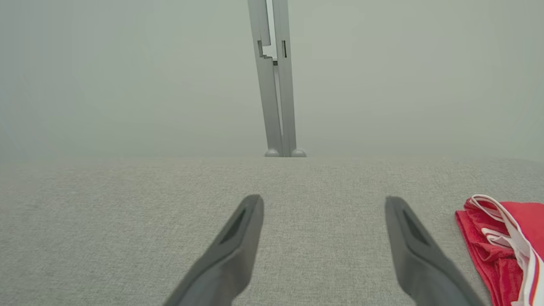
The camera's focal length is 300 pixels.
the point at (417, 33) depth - 621 millimeters
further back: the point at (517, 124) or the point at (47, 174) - the point at (517, 124)
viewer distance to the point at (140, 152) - 891 millimeters
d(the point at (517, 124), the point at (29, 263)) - 902 millimeters
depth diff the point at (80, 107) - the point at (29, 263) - 553 millimeters
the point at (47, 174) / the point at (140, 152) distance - 385 millimeters
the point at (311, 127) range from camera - 765 millimeters
